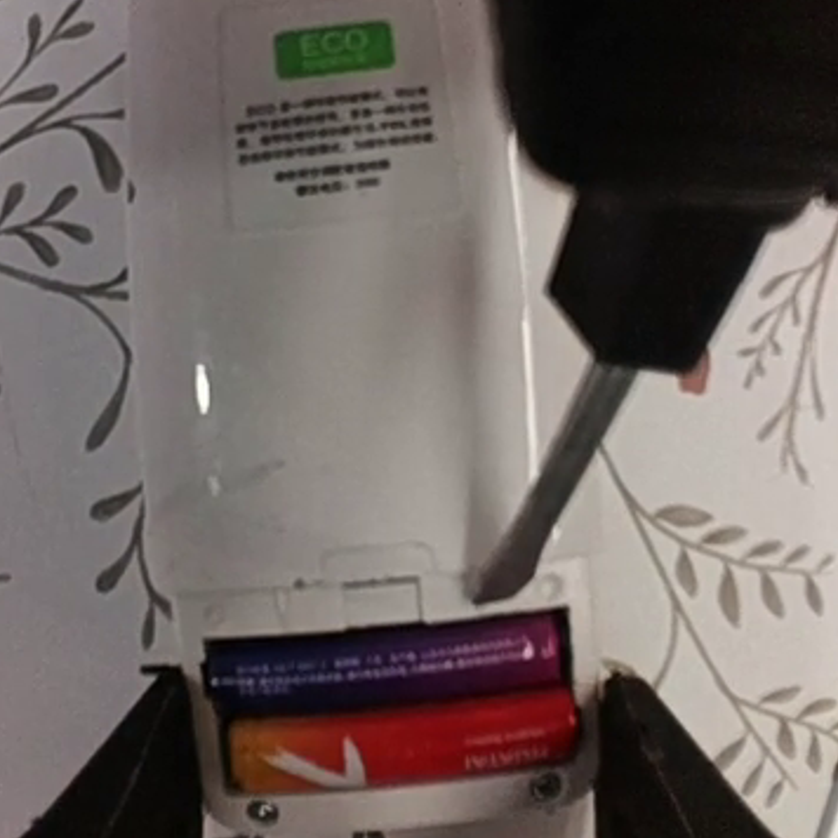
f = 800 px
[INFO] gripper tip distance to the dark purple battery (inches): 0.4
